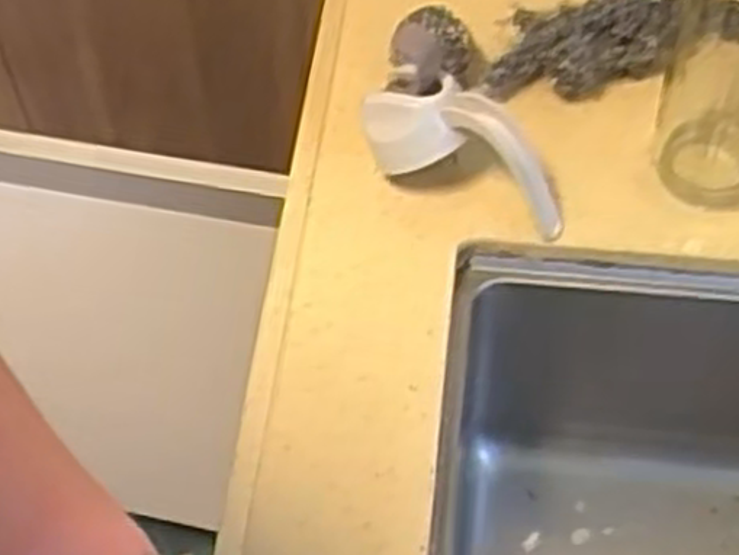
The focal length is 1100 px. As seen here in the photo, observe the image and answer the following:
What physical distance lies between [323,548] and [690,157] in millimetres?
330

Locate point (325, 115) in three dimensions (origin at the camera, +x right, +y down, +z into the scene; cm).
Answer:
(-3.0, -10.8, 74.7)

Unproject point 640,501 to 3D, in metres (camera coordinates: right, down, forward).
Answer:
(0.198, 0.164, 0.803)

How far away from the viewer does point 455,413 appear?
31.12 inches

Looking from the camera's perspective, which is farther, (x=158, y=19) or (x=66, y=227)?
(x=158, y=19)

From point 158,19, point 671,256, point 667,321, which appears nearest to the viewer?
point 671,256

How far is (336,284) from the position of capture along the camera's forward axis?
647 mm

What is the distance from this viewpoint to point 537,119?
741 mm

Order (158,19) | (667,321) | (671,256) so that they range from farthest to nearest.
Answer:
(158,19) > (667,321) > (671,256)

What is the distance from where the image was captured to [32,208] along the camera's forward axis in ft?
2.687

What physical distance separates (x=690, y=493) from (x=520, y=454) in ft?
0.409

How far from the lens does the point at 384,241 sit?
0.666 meters

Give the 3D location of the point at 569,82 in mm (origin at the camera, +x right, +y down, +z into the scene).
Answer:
(126, -123, 719)

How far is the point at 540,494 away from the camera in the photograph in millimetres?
802

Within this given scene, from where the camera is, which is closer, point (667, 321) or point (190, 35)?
point (667, 321)

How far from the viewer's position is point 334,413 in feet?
1.955

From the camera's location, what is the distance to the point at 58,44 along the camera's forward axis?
3.944ft

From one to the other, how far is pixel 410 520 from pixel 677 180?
0.277 meters

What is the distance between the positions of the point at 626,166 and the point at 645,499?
0.254 meters

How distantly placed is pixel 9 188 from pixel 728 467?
56.4 centimetres

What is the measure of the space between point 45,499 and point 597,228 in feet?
1.537

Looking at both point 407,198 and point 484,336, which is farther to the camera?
point 484,336

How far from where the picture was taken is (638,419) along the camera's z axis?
0.794m
